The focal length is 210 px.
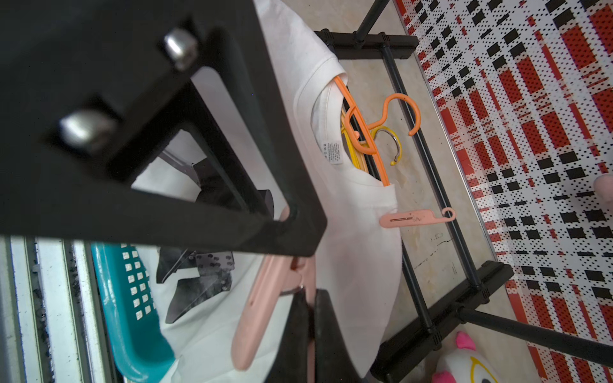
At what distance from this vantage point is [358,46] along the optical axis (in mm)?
471

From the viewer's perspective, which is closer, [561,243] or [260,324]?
[260,324]

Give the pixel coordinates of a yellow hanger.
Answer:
(356, 155)

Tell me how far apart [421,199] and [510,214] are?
249 millimetres

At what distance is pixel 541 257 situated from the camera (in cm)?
48.7

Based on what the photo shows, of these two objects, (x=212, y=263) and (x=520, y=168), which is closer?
(x=212, y=263)

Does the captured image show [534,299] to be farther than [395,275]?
Yes

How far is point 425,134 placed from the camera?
53.4cm

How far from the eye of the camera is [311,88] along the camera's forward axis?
0.274 m

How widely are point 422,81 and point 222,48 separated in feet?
2.181

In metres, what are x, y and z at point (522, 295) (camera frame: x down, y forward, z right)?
(0.247, 0.527, 0.526)

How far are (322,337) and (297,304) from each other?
18 millimetres

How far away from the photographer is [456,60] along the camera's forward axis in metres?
0.553

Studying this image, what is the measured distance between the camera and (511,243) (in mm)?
534

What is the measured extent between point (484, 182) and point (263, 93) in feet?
2.263

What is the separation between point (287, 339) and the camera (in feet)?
0.224

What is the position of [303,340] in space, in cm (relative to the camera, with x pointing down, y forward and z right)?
(4.5, 6.8, -0.2)

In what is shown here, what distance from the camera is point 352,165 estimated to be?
0.278m
